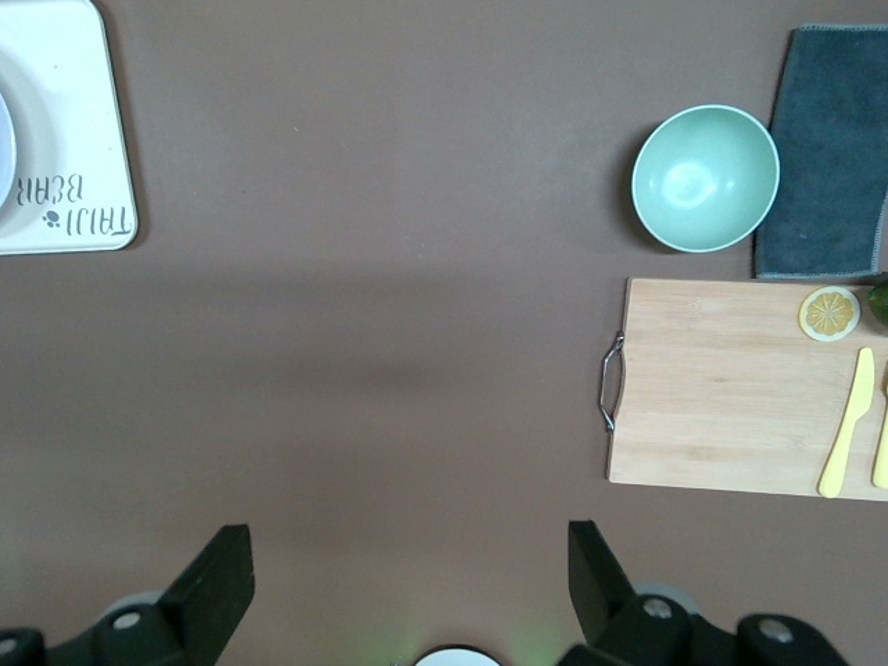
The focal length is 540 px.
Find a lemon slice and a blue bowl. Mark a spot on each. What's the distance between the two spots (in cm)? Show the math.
Lemon slice: pixel (830, 311), depth ~ 55.1 cm
Blue bowl: pixel (708, 167), depth ~ 52.9 cm
Difference across the image ~ 19.8 cm
Depth difference = 55.1 - 52.9 = 2.2 cm
Total distance = sqrt(difference across the image**2 + depth difference**2) = sqrt(19.8**2 + 2.2**2) = 19.9 cm
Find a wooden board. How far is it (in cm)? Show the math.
Pixel: (731, 403)
Edges: (747, 490), (761, 282)
Size in pixels = sqrt((761 - 747)**2 + (490 - 282)**2) = 208 px
Actual size ~ 23.6 cm
Depth = focal length * actual size / size in pixels = 540 * 23.6 / 208 = 61.3 cm
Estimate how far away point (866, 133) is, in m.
0.521
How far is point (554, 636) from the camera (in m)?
0.678
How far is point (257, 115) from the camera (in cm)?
57.1
